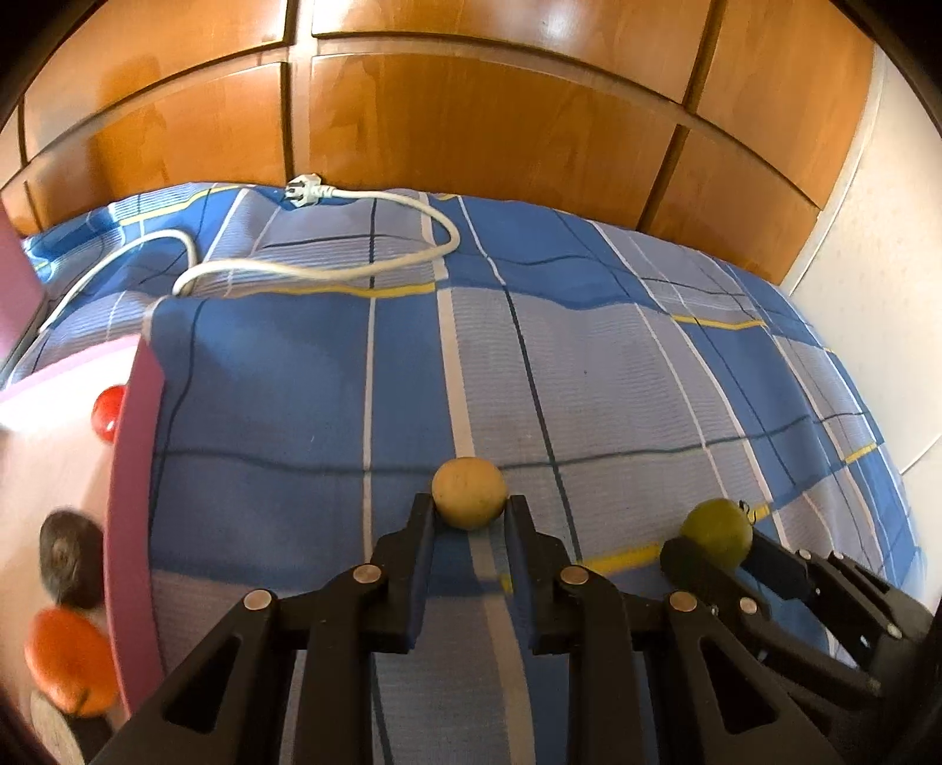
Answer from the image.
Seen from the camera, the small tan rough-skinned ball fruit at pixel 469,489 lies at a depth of 110 millimetres.
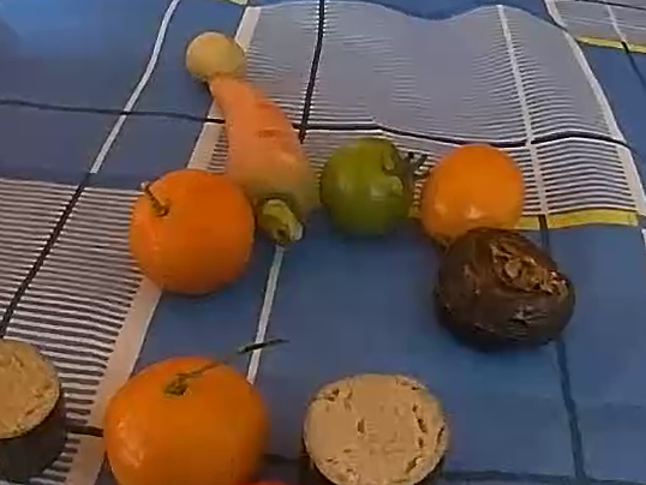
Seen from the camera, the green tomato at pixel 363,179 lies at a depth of 235 millimetres.
